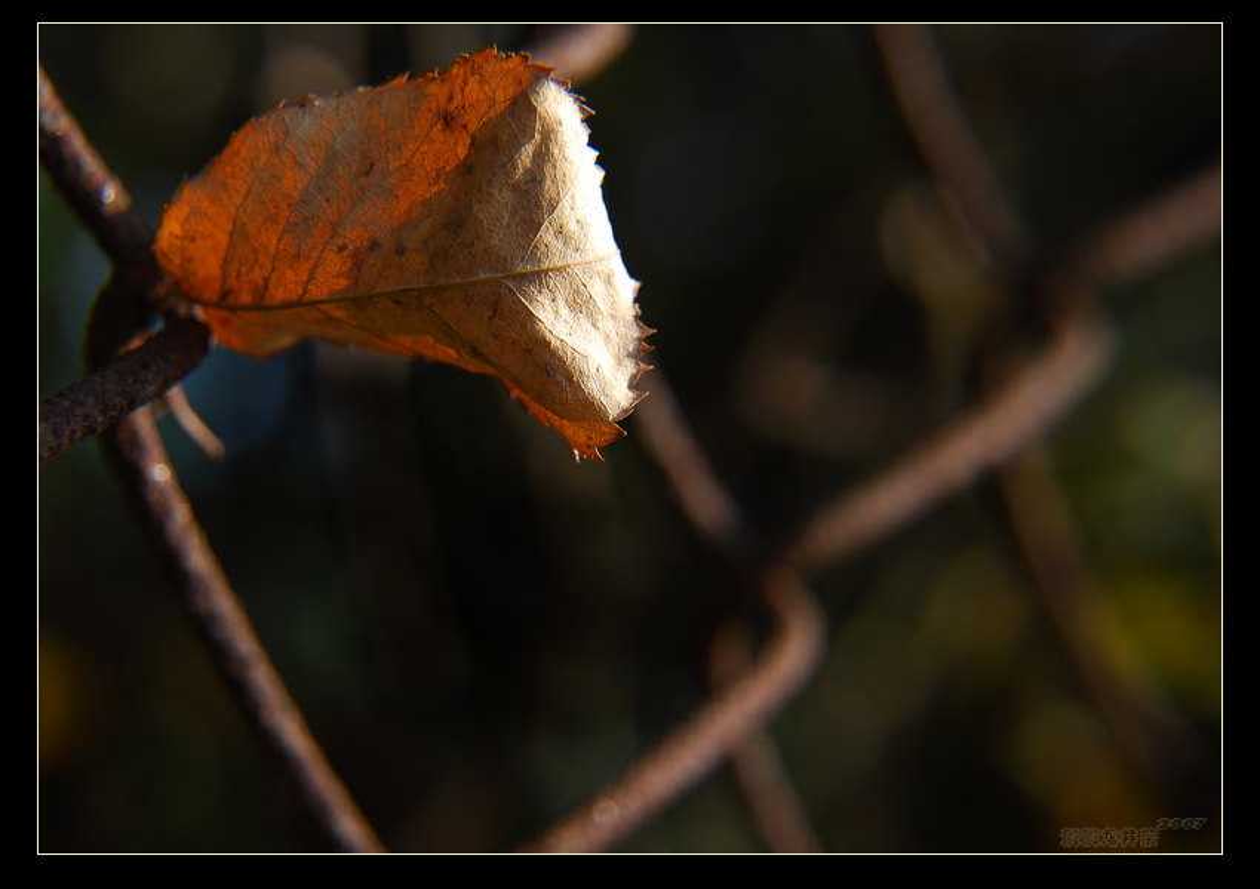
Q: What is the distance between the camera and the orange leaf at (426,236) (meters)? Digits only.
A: 0.093
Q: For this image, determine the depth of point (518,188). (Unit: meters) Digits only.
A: 0.091
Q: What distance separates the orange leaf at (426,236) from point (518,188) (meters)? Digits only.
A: 0.009
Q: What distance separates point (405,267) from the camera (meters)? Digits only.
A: 0.093
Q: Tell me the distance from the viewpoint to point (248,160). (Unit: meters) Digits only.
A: 0.095
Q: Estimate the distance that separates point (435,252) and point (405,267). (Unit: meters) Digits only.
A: 0.003
